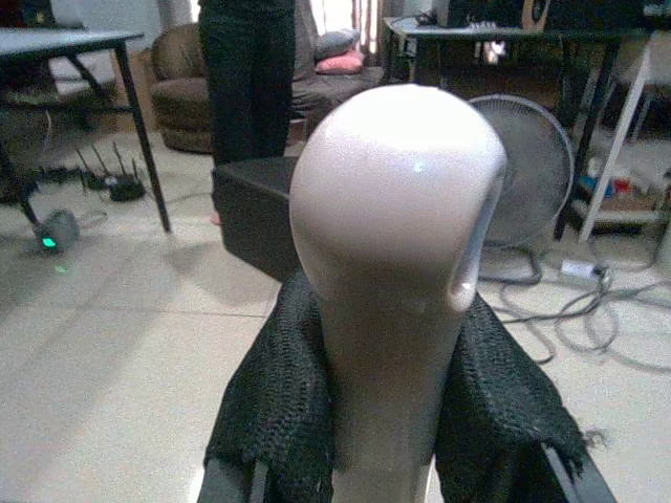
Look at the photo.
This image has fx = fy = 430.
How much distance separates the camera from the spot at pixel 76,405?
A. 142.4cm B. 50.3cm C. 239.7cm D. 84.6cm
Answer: D. 84.6cm
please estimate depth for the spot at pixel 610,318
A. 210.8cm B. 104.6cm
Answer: B. 104.6cm
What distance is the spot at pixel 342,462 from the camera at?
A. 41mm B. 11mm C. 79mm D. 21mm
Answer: C. 79mm
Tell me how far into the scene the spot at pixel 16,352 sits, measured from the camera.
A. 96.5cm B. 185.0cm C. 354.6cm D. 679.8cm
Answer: A. 96.5cm
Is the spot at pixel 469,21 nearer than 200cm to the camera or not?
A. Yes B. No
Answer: A. Yes
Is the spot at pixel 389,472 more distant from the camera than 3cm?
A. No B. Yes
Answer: B. Yes
